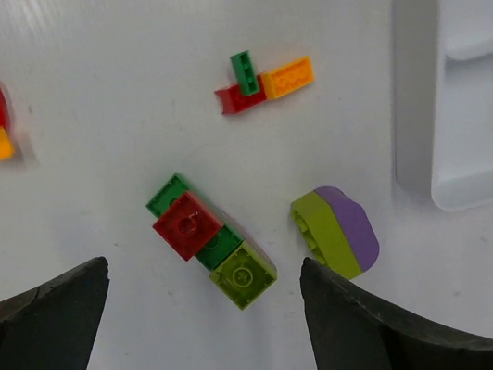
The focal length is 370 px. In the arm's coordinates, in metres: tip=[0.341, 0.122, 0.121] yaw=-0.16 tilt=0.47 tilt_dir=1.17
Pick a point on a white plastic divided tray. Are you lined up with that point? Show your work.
White plastic divided tray: pixel (450, 102)
Where the gripper would land: (192, 194)
Gap right in the picture ≈ 0.184 m
Gap up in the picture ≈ 0.050 m
Picture right, in the arm's axes = (cos(yaw), sin(yaw)) = (cos(-0.16), sin(-0.16)) = (0.987, -0.159)
Picture up, in the arm's axes = (-sin(yaw), cos(yaw)) = (0.159, 0.987)
Move = gap right × picture right + gap up × picture up = 0.184 × (0.987, -0.159) + 0.050 × (0.159, 0.987) = (0.190, 0.020) m
Goal = tip + move = (0.341, 0.122) + (0.190, 0.020) = (0.531, 0.142) m
Distance to move = √(0.190² + 0.020²) = 0.191 m
Lined up (within 0.02 m)? 0.191 ≥ 0.02, so no
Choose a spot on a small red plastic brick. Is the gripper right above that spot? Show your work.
Small red plastic brick: pixel (188, 224)
Where the gripper would land: (192, 194)
Gap right in the picture ≈ -0.003 m
Gap up in the picture ≈ -0.018 m
Picture right, in the arm's axes = (cos(yaw), sin(yaw)) = (cos(-0.16), sin(-0.16)) = (0.987, -0.159)
Picture up, in the arm's axes = (-sin(yaw), cos(yaw)) = (0.159, 0.987)
Move = gap right × picture right + gap up × picture up = -0.003 × (0.987, -0.159) + (-0.018) × (0.159, 0.987) = (-0.006, -0.017) m
Goal = tip + move = (0.341, 0.122) + (-0.006, -0.017) = (0.335, 0.105) m
Distance to move = √((-0.006)² + (-0.017)²) = 0.018 m
Lined up (within 0.02 m)? 0.018 < 0.02, so yes
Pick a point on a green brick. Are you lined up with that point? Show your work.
Green brick: pixel (244, 275)
Where the gripper would land: (192, 194)
Gap right in the picture ≈ 0.032 m
Gap up in the picture ≈ -0.052 m
Picture right, in the arm's axes = (cos(yaw), sin(yaw)) = (cos(-0.16), sin(-0.16)) = (0.987, -0.159)
Picture up, in the arm's axes = (-sin(yaw), cos(yaw)) = (0.159, 0.987)
Move = gap right × picture right + gap up × picture up = 0.032 × (0.987, -0.159) + (-0.052) × (0.159, 0.987) = (0.023, -0.056) m
Goal = tip + move = (0.341, 0.122) + (0.023, -0.056) = (0.364, 0.066) m
Distance to move = √(0.023² + (-0.056)²) = 0.061 m
Lined up (within 0.02 m)? 0.061 ≥ 0.02, so no
